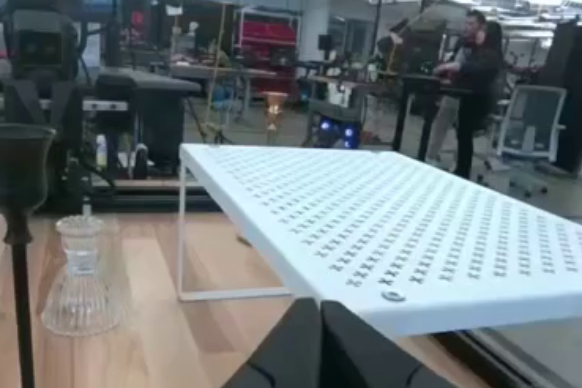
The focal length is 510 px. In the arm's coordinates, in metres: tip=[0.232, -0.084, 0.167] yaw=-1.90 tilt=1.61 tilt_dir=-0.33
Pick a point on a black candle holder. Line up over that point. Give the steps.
Black candle holder: at (8, 144)
Going straight down, the gripper lands: below the image
Gap right in the image: about -0.104 m
Gap up in the image: about 0.083 m
Image right, in the arm's axes = (cos(yaw), sin(yaw)) = (cos(-1.90), sin(-1.90)) = (-0.323, -0.946)
Image up, in the arm's axes = (-sin(yaw), cos(yaw)) = (0.946, -0.323)
Move = gap right * image right + gap up * image up = -0.104 * (-0.323, -0.946) + 0.083 * (0.946, -0.323) = (0.112, 0.072) m
New position = tip + move = (0.232, -0.084) + (0.112, 0.072) = (0.344, -0.012) m
Distance to move = sqrt(0.112^2 + 0.072^2) = 0.133 m
Lined up before the move (within 0.02 m)? 0.133 >= 0.02, so no
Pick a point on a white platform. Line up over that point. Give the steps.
White platform: at (384, 237)
Going straight down, the gripper lands: below the image
Gap right in the image: about 0.055 m
Gap up in the image: about 0.167 m
Image right, in the arm's axes = (cos(yaw), sin(yaw)) = (cos(-1.90), sin(-1.90)) = (-0.323, -0.946)
Image up, in the arm's axes = (-sin(yaw), cos(yaw)) = (0.946, -0.323)
Move = gap right * image right + gap up * image up = 0.055 * (-0.323, -0.946) + 0.167 * (0.946, -0.323) = (0.140, -0.106) m
New position = tip + move = (0.232, -0.084) + (0.140, -0.106) = (0.372, -0.190) m
Distance to move = sqrt(0.140^2 + (-0.106)^2) = 0.176 m
Lined up before the move (within 0.02 m)? 0.176 >= 0.02, so no
